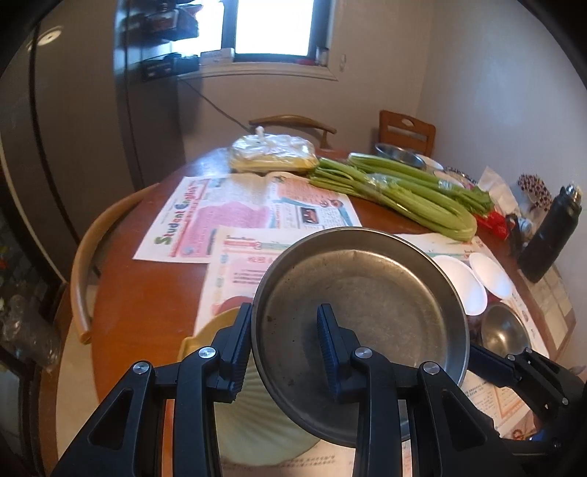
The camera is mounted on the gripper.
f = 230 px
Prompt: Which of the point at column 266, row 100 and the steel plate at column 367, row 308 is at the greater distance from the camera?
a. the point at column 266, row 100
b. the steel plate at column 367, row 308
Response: a. the point at column 266, row 100

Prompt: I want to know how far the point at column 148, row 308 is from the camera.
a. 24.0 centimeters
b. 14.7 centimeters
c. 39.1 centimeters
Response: a. 24.0 centimeters

